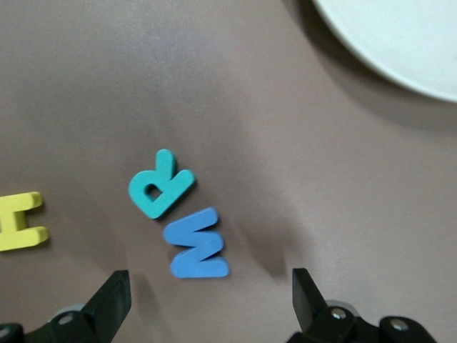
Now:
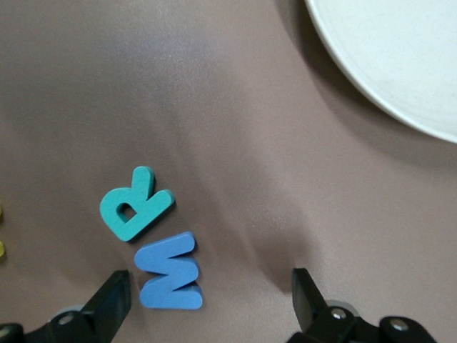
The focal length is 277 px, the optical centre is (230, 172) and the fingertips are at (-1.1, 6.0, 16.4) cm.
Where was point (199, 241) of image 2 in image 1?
[221, 215]
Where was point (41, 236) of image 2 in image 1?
[78, 220]
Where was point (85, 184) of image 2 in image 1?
[113, 169]
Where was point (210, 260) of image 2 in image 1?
[232, 232]
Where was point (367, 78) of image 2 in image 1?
[369, 49]
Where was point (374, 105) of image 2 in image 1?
[378, 75]
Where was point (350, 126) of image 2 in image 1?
[356, 97]
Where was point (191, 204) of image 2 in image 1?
[212, 181]
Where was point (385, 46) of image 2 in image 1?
[384, 17]
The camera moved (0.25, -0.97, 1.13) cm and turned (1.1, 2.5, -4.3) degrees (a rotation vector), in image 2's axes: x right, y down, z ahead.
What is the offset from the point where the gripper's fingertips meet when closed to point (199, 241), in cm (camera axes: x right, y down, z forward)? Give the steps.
In image 1: (221, 215)
Lens distortion: small
With the camera's turn undone = (221, 215) rotated by (-1.1, -2.5, 4.3) degrees = (205, 219)
Parallax in y = 219 − 241 = -22 px
Pixels from centre = 219 − 172 = 47 px
Depth = (focal length × move down − pixels from centre × move ahead) / parallax = (277 × (-0.97) − 47 × 1.13) / (-22) = (-268.69 − 53.11) / (-22) = -321.8 / (-22) = 14.6 cm
Right of the camera = (x − centre x) × depth / focal length = (199 − 230) × 14.6 / 277 = -1.6 cm
Down from the camera = (y − centre y) × depth / focal length = (241 − 172) × 14.6 / 277 = 3.6 cm
From the fingertips = (right, down, depth) − fingertips = (-1.6, 3.6, 14.6) − (-1.1, 6.0, 16.4) = (-0.5, -2.4, -1.8) cm
Between the fingers? no
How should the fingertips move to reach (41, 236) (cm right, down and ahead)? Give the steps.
In image 1: (78, 220)
Lens distortion: small
With the camera's turn undone = (78, 220) rotated by (-1.1, -2.5, 4.3) degrees = (58, 214)
Parallax in y = 214 − 236 = -22 px
Pixels from centre = 214 − 172 = 42 px
Depth = (focal length × move down − pixels from centre × move ahead) / parallax = (277 × (-0.97) − 42 × 1.13) / (-22) = (-268.69 − 47.46) / (-22) = -316.15 / (-22) = 14.4 cm
Right of the camera = (x − centre x) × depth / focal length = (41 − 230) × 14.4 / 277 = -9.8 cm
Down from the camera = (y − centre y) × depth / focal length = (236 − 172) × 14.4 / 277 = 3.3 cm
From the fingertips = (right, down, depth) − fingertips = (-9.8, 3.3, 14.4) − (-1.1, 6.0, 16.4) = (-8.7, -2.7, -2.0) cm
Between the fingers? no
